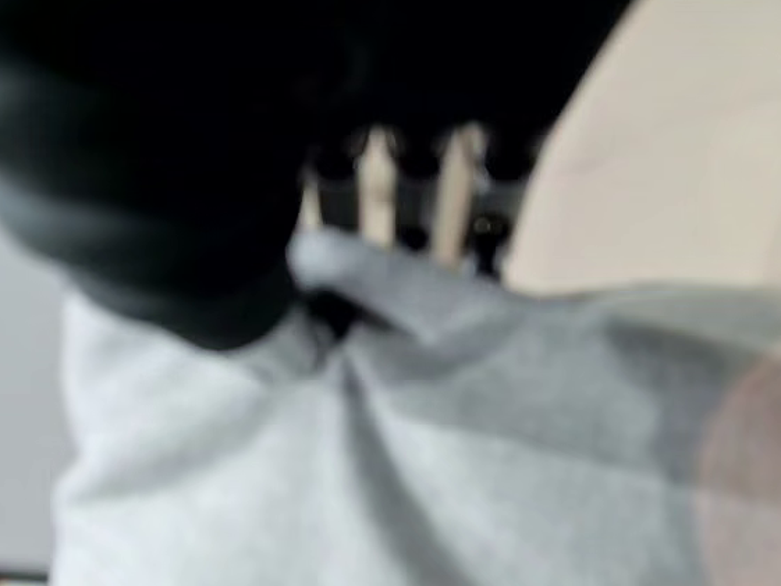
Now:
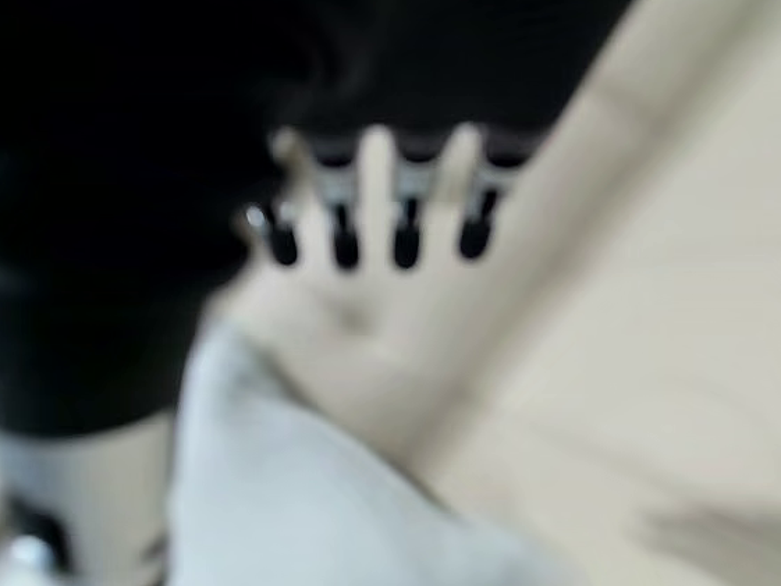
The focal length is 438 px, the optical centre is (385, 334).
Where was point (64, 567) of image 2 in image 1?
moved
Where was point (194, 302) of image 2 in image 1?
on the gripper
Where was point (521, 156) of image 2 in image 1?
on the gripper
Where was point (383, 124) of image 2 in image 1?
on the gripper
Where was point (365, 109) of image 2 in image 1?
on the gripper
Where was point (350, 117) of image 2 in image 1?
on the gripper
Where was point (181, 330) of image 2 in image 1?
on the gripper
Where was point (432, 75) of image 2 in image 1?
on the gripper
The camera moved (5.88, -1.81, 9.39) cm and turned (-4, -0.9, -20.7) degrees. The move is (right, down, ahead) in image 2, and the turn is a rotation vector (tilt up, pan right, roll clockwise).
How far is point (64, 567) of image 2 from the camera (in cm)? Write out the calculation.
Same point in image 1: it moved, so can't triangulate
Estimated depth ≈ 8.5 cm
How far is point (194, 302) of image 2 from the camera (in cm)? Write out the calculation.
Same point in image 1: it moves with the camera, so can't triangulate
Estimated depth ≈ 6.2 cm
